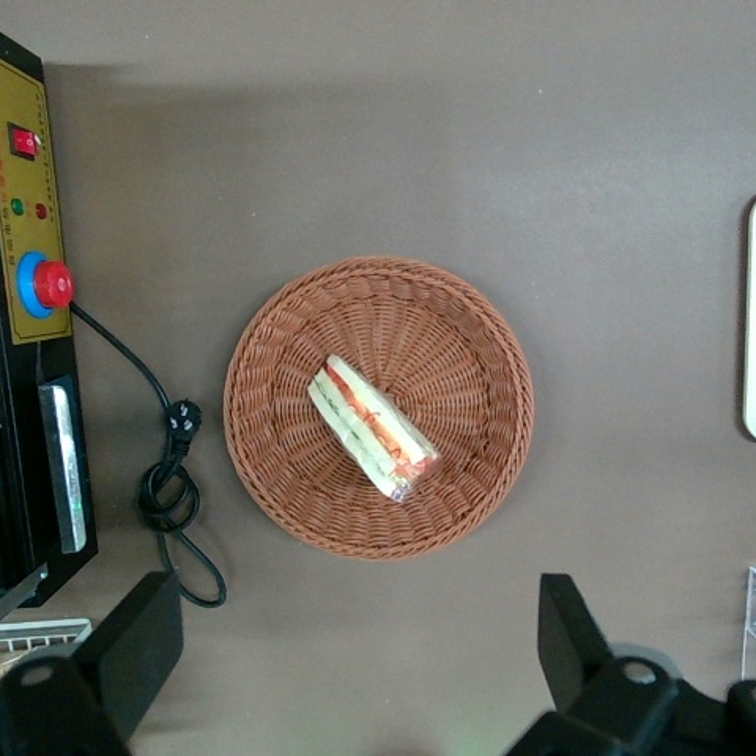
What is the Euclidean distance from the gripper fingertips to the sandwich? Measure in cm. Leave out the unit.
37.2

